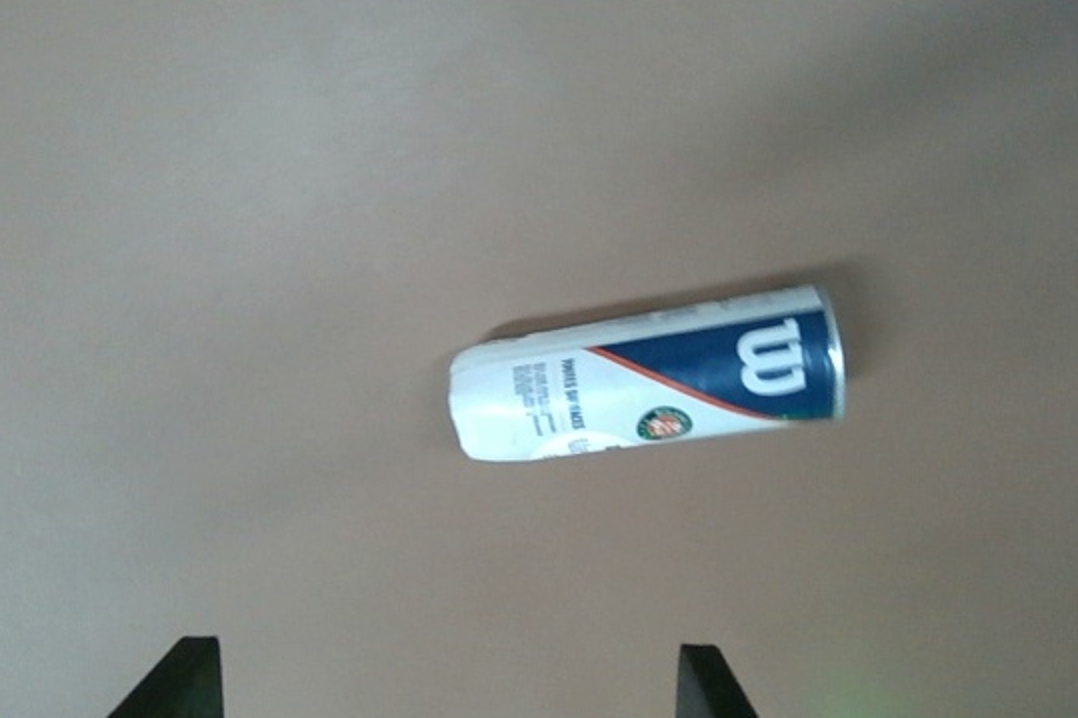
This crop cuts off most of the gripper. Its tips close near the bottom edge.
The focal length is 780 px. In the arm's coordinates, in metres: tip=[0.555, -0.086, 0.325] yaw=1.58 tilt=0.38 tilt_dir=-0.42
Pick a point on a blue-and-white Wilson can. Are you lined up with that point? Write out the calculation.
Blue-and-white Wilson can: pixel (753, 363)
Spot straight below the gripper: (568, 267)
Error right in the picture ≈ 0.101 m
Error up in the picture ≈ -0.029 m
Picture right, in the arm's axes = (cos(yaw), sin(yaw)) = (cos(1.58), sin(1.58)) = (-0.009, 1.000)
Picture up, in the arm's axes = (-sin(yaw), cos(yaw)) = (-1.000, -0.009)
Move = error right × picture right + error up × picture up = 0.101 × (-0.009, 1.000) + (-0.029) × (-1.000, -0.009) = (0.028, 0.101) m
New position = tip + move = (0.555, -0.086) + (0.028, 0.101) = (0.583, 0.015) m
Distance to move = √(0.028² + 0.101²) = 0.105 m
Lined up (within 0.02 m)? 0.105 ≥ 0.02, so no
